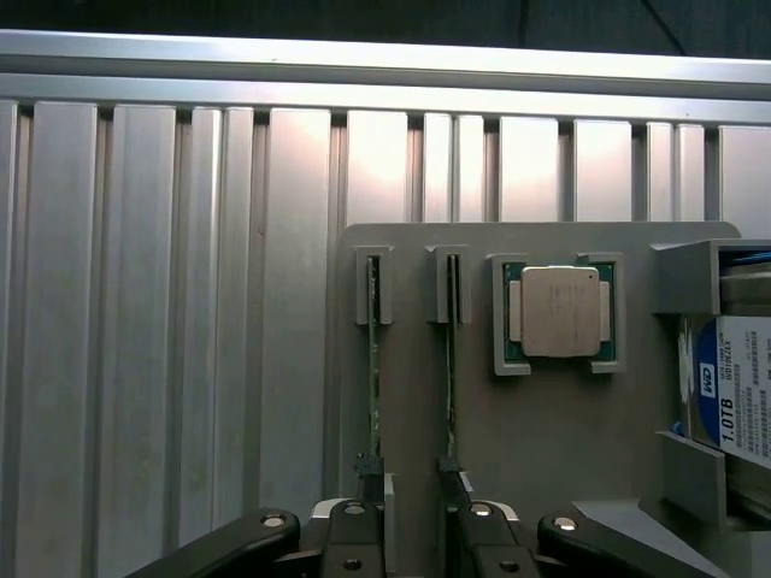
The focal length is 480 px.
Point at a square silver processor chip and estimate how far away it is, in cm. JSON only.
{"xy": [560, 295], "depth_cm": 22.4}
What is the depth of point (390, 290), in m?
0.21
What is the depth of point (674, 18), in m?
1.17
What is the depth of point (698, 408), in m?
0.22
